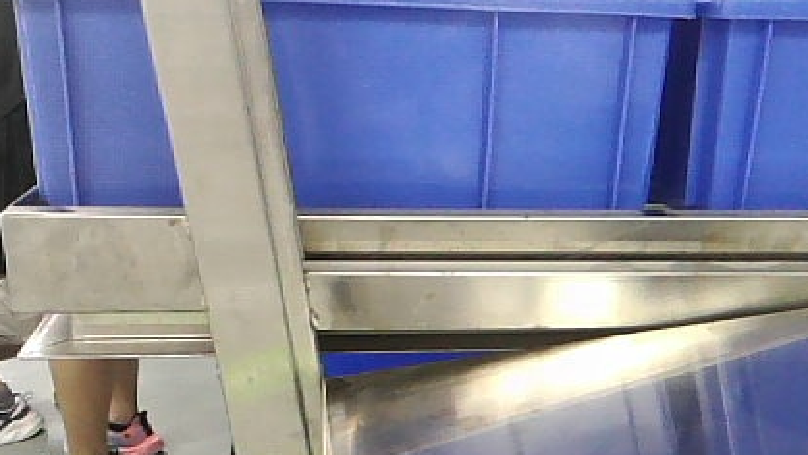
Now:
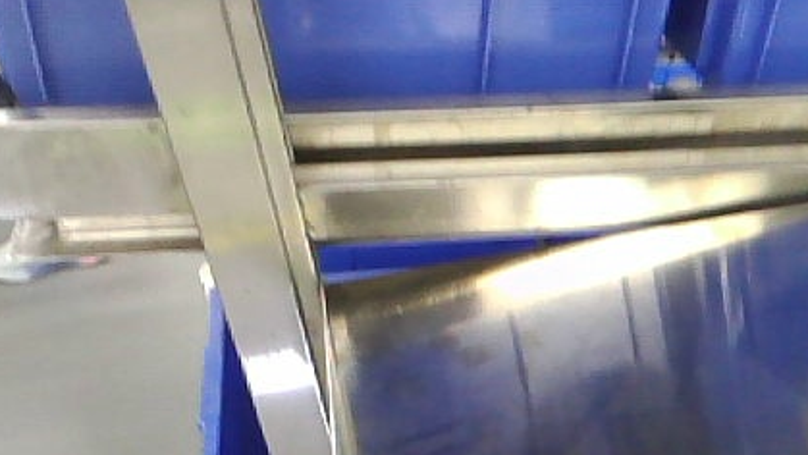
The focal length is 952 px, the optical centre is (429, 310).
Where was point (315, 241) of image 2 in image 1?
[318, 332]
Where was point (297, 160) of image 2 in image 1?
[306, 256]
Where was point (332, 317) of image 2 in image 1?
[331, 401]
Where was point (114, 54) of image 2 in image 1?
[145, 172]
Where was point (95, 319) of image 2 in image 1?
out of view
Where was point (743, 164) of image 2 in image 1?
[735, 274]
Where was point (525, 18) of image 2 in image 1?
[521, 146]
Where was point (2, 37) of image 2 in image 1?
[46, 153]
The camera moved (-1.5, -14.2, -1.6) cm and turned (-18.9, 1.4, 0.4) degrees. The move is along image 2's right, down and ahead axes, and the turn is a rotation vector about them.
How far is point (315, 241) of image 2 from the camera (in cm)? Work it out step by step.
Same point in image 1: (318, 332)
Lens distortion: small
With the camera's turn undone = (318, 332) rotated by (18.9, -1.4, -0.4) degrees = (287, 9)
Parallax in y = 9 − 241 = -232 px
Pixels from centre = 9 − 310 = -301 px
Depth = (focal length × move down − pixels from centre × move ahead) / parallax = (952 × (-14.2) − (-301) × (-1.6)) / (-232) = (-13518.4 − 481.6) / (-232) = -14000 / (-232) = 60.3 cm
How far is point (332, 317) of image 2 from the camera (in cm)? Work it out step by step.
Same point in image 1: (331, 401)
Lens distortion: small
With the camera's turn undone = (331, 401) rotated by (18.9, -1.4, -0.4) degrees = (304, 83)
Parallax in y = 83 − 317 = -234 px
Pixels from centre = 83 − 310 = -227 px
Depth = (focal length × move down − pixels from centre × move ahead) / parallax = (952 × (-14.2) − (-227) × (-1.6)) / (-234) = (-13518.4 − 363.2) / (-234) = -13881.6 / (-234) = 59.3 cm
